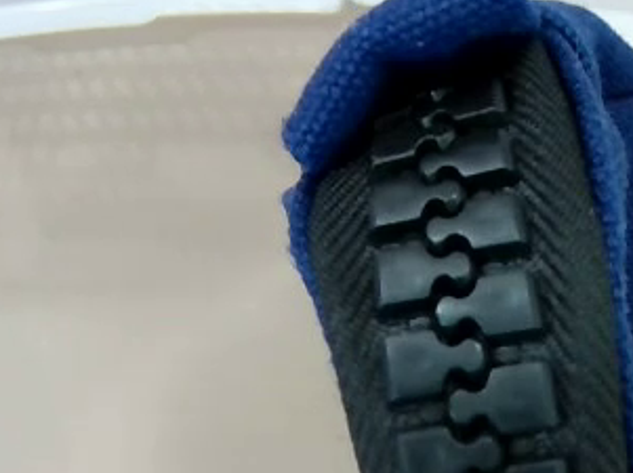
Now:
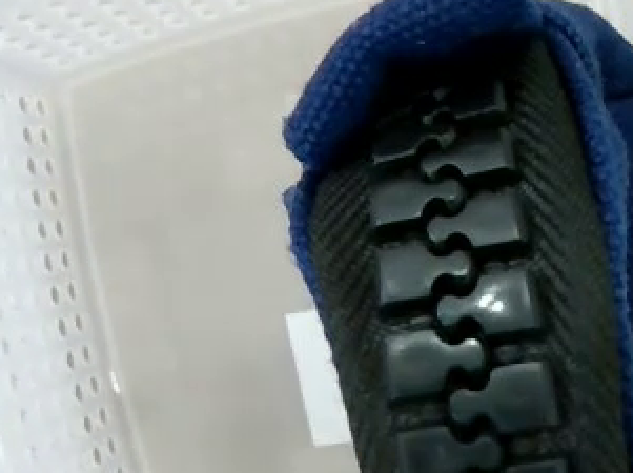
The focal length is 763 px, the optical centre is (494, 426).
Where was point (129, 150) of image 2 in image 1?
out of view
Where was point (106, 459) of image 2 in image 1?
out of view
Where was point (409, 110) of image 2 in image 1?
on the gripper
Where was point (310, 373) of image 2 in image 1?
out of view
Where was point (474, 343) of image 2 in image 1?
moved
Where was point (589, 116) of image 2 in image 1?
on the gripper
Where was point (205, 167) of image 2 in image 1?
out of view
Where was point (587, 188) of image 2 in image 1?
on the gripper
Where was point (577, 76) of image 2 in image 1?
on the gripper
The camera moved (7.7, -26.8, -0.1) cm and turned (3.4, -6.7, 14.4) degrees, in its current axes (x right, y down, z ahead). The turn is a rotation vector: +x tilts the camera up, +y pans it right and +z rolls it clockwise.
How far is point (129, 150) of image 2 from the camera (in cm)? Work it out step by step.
In image 1: out of view, so can't triangulate
Depth ~ 24.8 cm
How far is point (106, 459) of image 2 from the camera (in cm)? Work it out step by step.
In image 1: out of view, so can't triangulate
Depth ~ 26.0 cm
